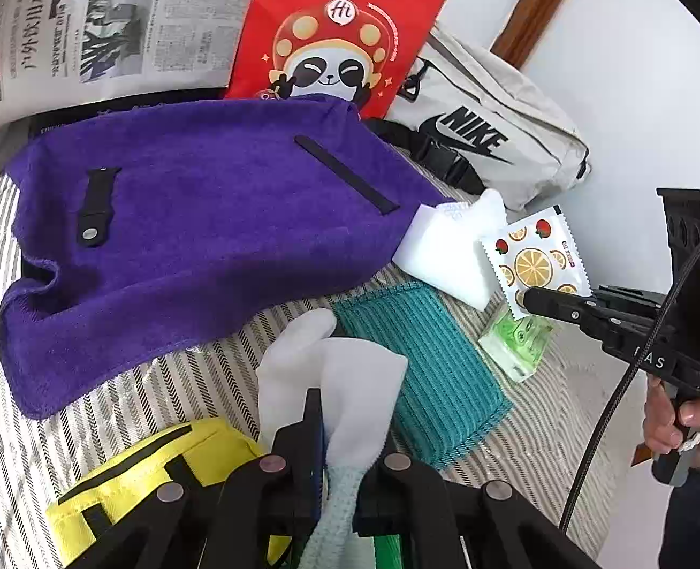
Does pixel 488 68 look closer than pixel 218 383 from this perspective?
No

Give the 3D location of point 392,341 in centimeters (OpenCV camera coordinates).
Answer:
(2.5, 3.4, 19.2)

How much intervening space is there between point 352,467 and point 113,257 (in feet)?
0.604

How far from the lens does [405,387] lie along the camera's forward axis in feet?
0.580

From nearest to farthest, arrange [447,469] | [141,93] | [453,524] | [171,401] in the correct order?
[453,524]
[171,401]
[447,469]
[141,93]

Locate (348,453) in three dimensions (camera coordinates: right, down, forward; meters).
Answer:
(0.000, 0.048, 0.086)

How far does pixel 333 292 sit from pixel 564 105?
0.676 meters

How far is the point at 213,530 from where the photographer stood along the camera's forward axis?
0.048 m

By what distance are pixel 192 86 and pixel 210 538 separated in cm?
35.0

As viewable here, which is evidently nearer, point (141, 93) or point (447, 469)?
point (447, 469)

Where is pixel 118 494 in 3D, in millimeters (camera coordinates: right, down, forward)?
(-94, 83, 88)

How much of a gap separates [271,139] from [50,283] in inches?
10.22

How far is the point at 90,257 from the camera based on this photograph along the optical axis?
0.516ft

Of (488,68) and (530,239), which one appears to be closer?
(530,239)

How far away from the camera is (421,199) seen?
30.8cm

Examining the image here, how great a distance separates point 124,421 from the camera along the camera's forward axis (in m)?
0.121

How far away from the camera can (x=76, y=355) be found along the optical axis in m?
0.111

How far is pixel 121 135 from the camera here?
213mm

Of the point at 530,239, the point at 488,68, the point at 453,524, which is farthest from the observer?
the point at 488,68

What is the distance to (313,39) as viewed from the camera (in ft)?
0.929

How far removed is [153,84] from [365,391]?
31.8 centimetres

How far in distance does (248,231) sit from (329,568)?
207 millimetres

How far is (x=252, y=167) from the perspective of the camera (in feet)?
0.883
